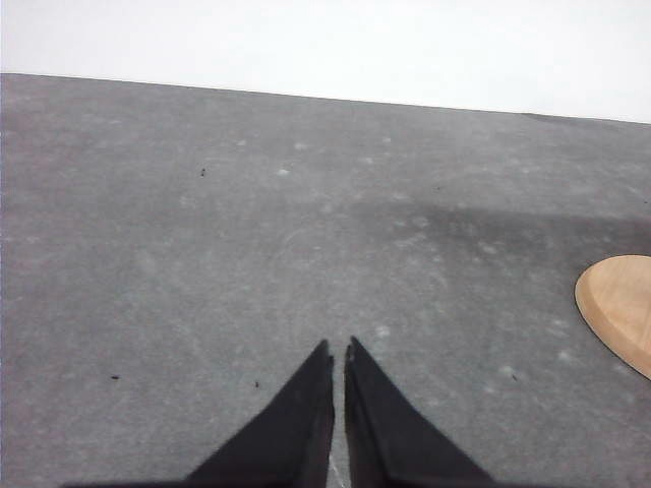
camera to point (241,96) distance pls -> I'd estimate 0.676 m.
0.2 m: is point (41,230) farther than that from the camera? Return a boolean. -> true
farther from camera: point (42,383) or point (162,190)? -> Point (162,190) is farther.
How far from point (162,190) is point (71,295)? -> approx 0.148 m
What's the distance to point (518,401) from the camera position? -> Estimated at 0.258 m.
